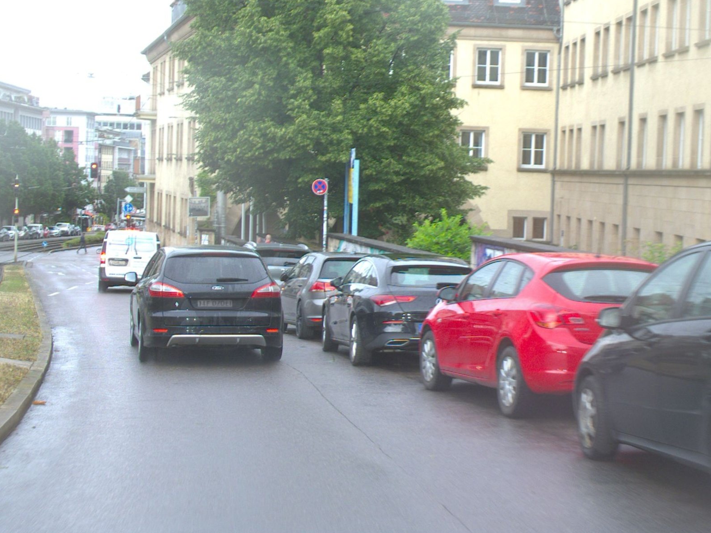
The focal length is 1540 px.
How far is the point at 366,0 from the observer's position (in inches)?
1836

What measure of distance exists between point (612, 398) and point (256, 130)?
34942 millimetres

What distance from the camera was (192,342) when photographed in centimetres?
1816

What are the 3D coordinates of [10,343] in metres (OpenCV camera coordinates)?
(-4.44, 0.98, 19.80)

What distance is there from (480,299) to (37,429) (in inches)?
194

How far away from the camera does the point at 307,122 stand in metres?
45.9

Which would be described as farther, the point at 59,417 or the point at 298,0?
the point at 298,0

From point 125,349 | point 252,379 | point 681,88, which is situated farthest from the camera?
point 681,88

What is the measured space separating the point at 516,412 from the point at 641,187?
43504 millimetres

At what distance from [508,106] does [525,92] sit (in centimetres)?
106

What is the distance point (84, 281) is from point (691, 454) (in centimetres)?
3689

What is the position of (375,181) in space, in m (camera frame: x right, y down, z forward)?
(0.63, -2.64, 48.02)

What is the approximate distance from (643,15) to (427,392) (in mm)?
43601

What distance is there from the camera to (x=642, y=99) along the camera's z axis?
56.7 m

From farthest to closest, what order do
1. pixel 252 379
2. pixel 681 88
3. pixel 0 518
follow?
pixel 681 88 > pixel 252 379 > pixel 0 518

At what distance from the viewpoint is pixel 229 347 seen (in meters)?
18.3

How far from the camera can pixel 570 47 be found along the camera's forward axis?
72520 millimetres

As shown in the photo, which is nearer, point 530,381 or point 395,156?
point 530,381

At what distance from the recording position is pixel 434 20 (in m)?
46.7

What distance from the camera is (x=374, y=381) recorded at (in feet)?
56.1

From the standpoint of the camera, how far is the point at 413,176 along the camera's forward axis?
1829 inches

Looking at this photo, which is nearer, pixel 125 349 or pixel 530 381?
pixel 530 381

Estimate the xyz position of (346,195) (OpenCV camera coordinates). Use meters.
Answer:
(-0.30, -2.19, 48.03)
